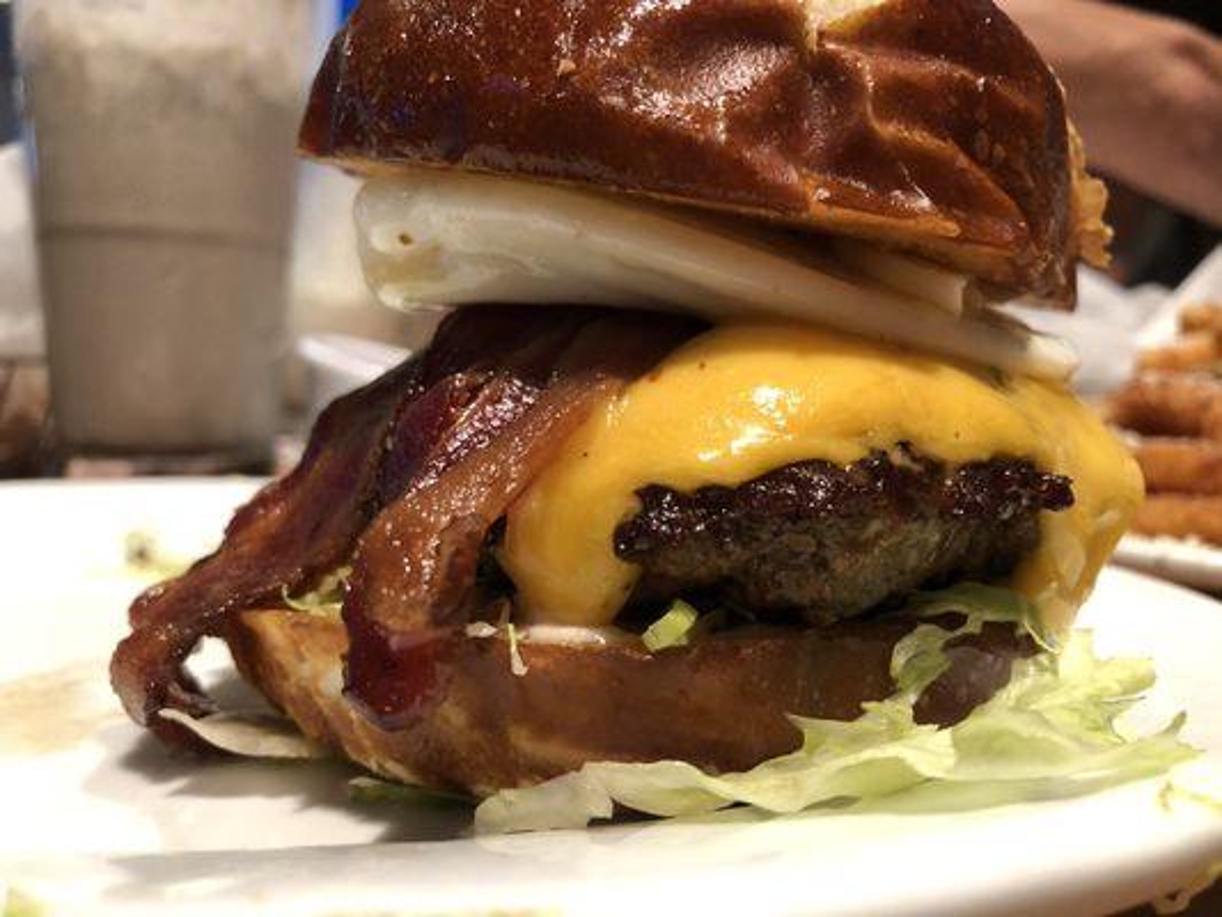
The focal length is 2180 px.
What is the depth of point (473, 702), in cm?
28.9
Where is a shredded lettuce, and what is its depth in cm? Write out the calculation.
Position in the image: (902, 753)
Edges: (475, 821), (1177, 718)
Size in the image = √((1177 − 475)² + (821 − 718)²) = 710 px
Real size ≈ 9.0 cm
Depth = focal length × real size / size in the image = 2180 × 9.0 / 710 = 27.6 cm
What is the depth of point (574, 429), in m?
0.288
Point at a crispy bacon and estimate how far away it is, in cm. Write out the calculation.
Position in the image: (404, 473)
Edges: (124, 698), (656, 317)
Size in the image = √((656 − 124)² + (698 − 317)²) = 654 px
Real size ≈ 9.2 cm
Depth = focal length × real size / size in the image = 2180 × 9.2 / 654 = 30.7 cm
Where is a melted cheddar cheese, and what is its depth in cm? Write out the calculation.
Position in the image: (789, 422)
Edges: (514, 505), (1110, 436)
Size in the image = √((1110 − 514)² + (505 − 436)²) = 600 px
Real size ≈ 7.9 cm
Depth = focal length × real size / size in the image = 2180 × 7.9 / 600 = 28.7 cm
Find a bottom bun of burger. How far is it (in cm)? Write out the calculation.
Position in the image: (606, 693)
Edges: (248, 679), (1032, 652)
Size in the image = √((1032 − 248)² + (679 − 652)²) = 784 px
Real size ≈ 10.4 cm
Depth = focal length × real size / size in the image = 2180 × 10.4 / 784 = 28.9 cm
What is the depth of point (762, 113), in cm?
28.8
